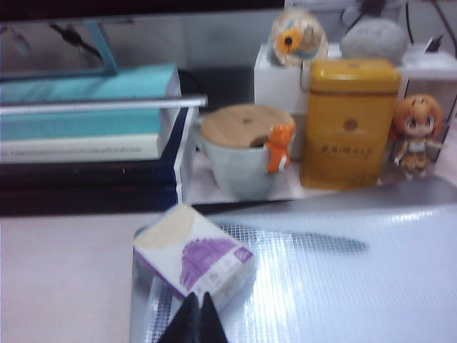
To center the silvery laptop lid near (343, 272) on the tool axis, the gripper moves 9 cm to the right and 11 cm down.
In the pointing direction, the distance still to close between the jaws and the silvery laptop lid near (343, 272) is 11 cm.
